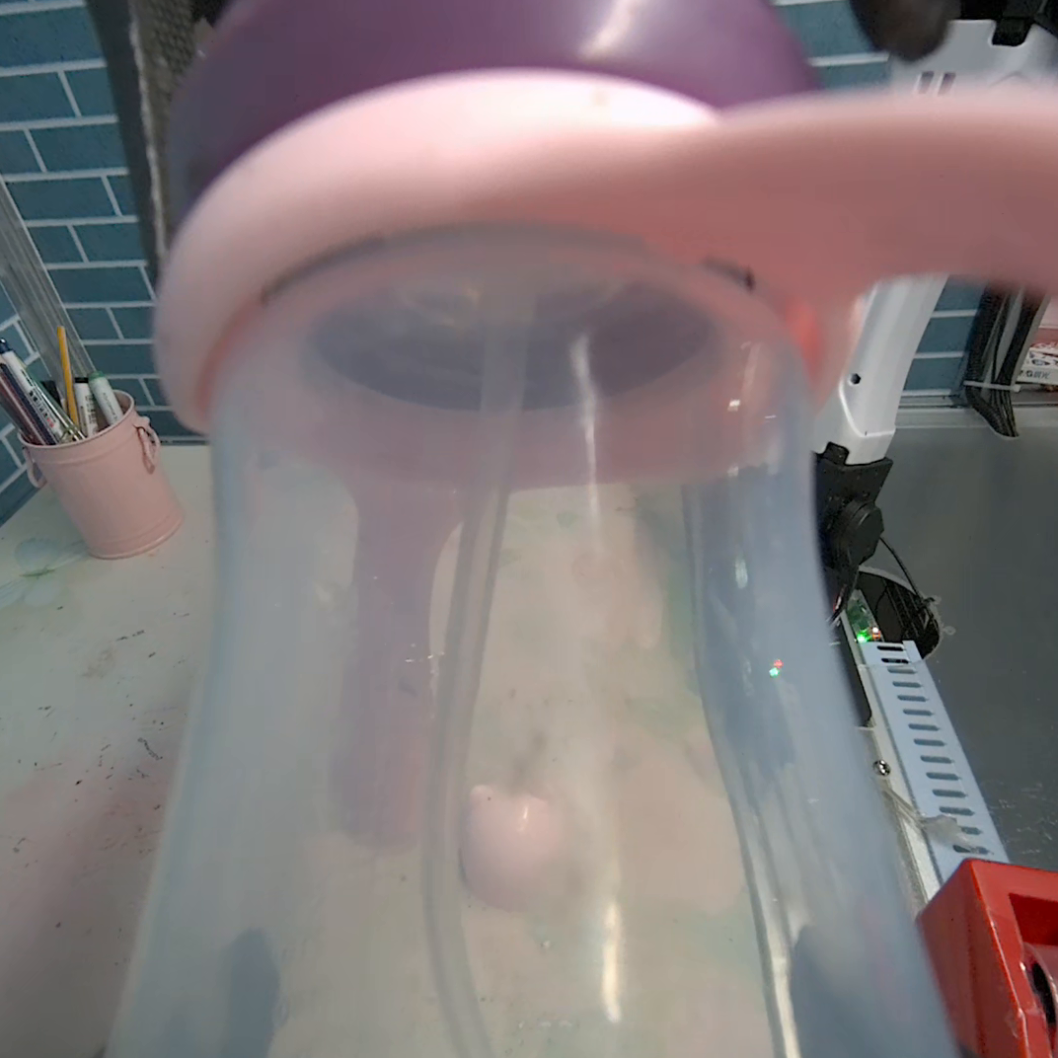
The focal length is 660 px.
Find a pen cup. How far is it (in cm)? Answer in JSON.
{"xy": [105, 473], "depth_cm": 57.7}
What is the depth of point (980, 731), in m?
0.431
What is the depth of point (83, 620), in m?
0.562
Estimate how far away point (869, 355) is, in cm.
38.5
